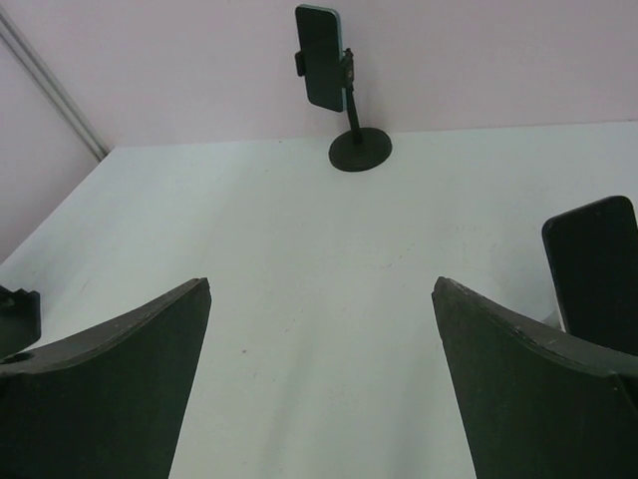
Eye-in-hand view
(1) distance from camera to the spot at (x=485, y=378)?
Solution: 4.1 inches
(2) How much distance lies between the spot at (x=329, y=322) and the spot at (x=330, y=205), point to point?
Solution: 8.2 inches
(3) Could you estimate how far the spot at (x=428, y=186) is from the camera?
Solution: 23.1 inches
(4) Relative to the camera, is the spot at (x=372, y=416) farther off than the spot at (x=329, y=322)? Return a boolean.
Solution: False
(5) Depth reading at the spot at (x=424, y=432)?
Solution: 14.4 inches
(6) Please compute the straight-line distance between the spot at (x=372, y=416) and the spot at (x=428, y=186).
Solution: 13.6 inches
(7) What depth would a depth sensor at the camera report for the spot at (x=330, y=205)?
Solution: 24.1 inches
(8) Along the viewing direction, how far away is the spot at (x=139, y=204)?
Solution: 29.7 inches
